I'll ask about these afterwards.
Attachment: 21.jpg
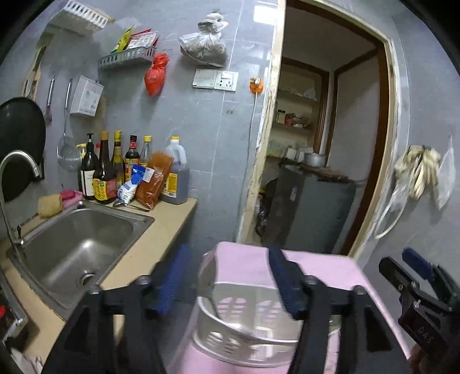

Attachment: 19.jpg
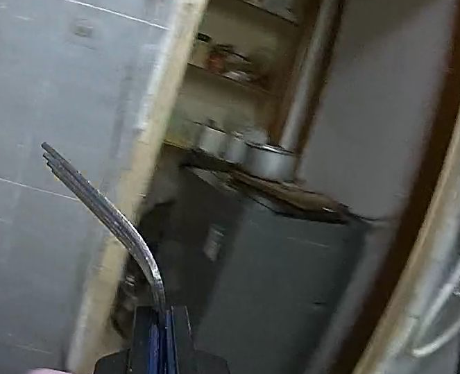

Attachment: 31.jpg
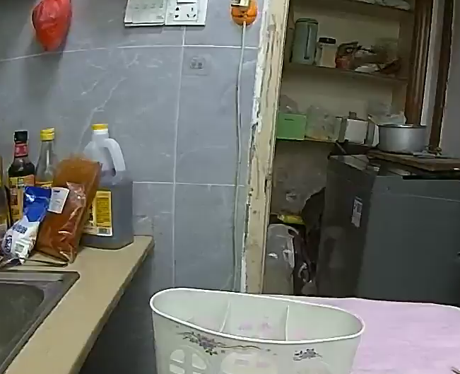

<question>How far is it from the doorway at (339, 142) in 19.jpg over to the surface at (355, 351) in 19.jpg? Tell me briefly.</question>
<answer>0.895 m or so.</answer>
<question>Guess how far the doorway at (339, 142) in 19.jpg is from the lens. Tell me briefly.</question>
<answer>I'd estimate 1.700 m.</answer>
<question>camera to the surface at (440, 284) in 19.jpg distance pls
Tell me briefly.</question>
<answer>Its depth is about 0.957 m.</answer>
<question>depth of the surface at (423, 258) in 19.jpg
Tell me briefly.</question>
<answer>I'd say 0.950 m.</answer>
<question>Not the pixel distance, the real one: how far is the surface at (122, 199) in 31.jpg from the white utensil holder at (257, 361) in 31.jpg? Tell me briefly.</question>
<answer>About 0.609 m apart.</answer>
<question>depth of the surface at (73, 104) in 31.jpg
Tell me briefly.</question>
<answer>Around 0.919 m.</answer>
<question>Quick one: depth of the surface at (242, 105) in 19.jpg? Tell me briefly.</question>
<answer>About 2.142 m from the camera.</answer>
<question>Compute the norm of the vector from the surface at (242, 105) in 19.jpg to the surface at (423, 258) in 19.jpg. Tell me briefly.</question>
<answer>Around 1.383 m.</answer>
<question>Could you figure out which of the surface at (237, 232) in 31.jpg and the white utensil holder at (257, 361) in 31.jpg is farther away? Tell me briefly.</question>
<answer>The surface at (237, 232) in 31.jpg.</answer>
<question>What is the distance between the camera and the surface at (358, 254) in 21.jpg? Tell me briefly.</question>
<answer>Maybe 0.807 m.</answer>
